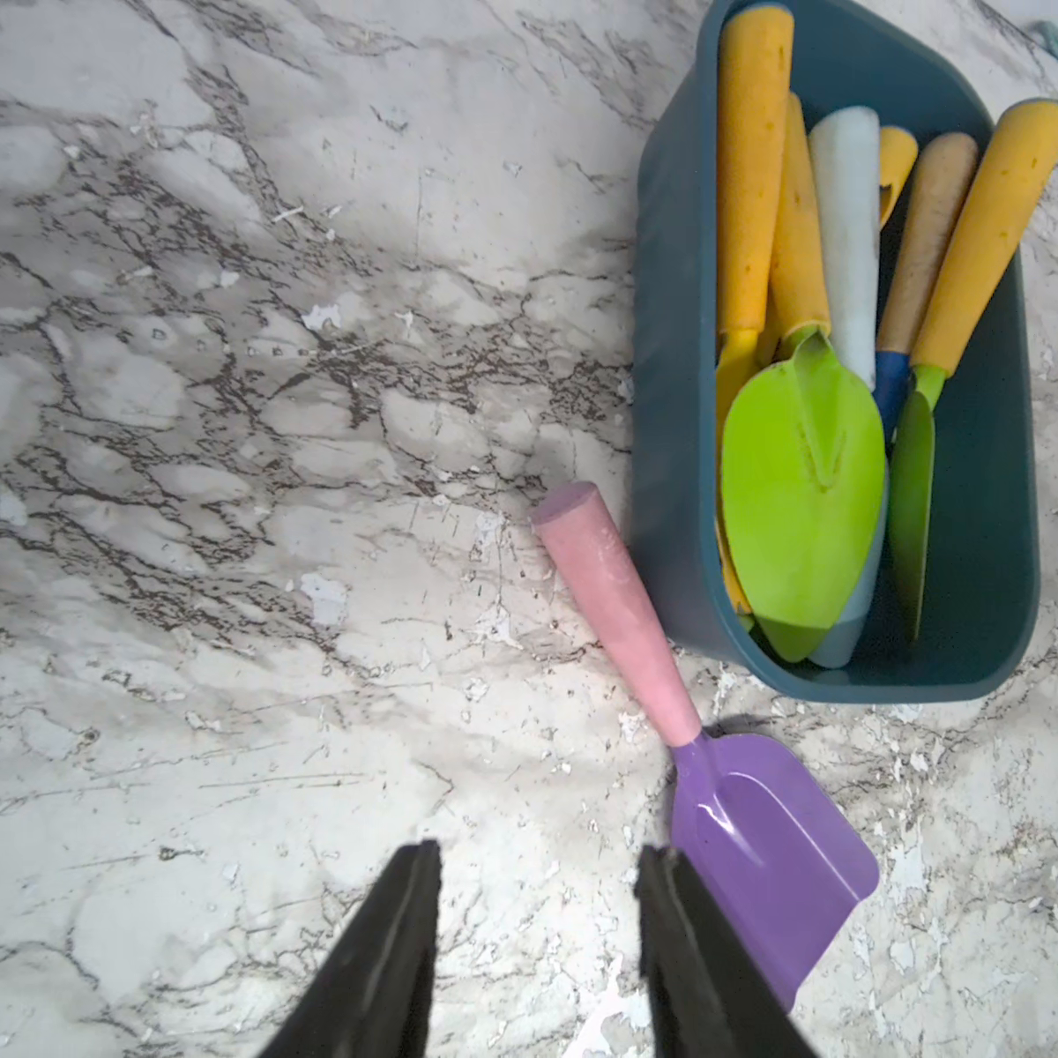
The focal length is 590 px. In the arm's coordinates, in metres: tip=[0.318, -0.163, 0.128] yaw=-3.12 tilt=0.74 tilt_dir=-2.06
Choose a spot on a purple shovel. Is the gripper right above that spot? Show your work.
Purple shovel: at (785, 865)
Where the gripper would land: (396, 752)
Offset right in the image ≈ 0.149 m
Offset up in the image ≈ -0.046 m
Image right, in the arm's axes = (cos(yaw), sin(yaw)) = (cos(-3.12), sin(-3.12)) = (-1.000, -0.022)
Image up, in the arm's axes = (-sin(yaw), cos(yaw)) = (0.022, -1.000)
Move = offset right × image right + offset up × image up = 0.149 × (-1.000, -0.022) + (-0.046) × (0.022, -1.000) = (-0.150, 0.043) m
Target = tip + move = (0.318, -0.163) + (-0.150, 0.043) = (0.168, -0.120) m
Distance to move = √((-0.150)² + 0.043²) = 0.156 m
Lined up (within 0.02 m)? 0.156 ≥ 0.02, so no
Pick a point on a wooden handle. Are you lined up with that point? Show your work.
Wooden handle: at (949, 156)
Where the gripper would land: (396, 752)
Offset right in the image ≈ 0.208 m
Offset up in the image ≈ 0.224 m
Image right, in the arm's axes = (cos(yaw), sin(yaw)) = (cos(-3.12), sin(-3.12)) = (-1.000, -0.022)
Image up, in the arm's axes = (-sin(yaw), cos(yaw)) = (0.022, -1.000)
Move = offset right × image right + offset up × image up = 0.208 × (-1.000, -0.022) + 0.224 × (0.022, -1.000) = (-0.203, -0.229) m
Target = tip + move = (0.318, -0.163) + (-0.203, -0.229) = (0.115, -0.392) m
Distance to move = √((-0.203)² + (-0.229)²) = 0.306 m
Lined up (within 0.02 m)? 0.306 ≥ 0.02, so no
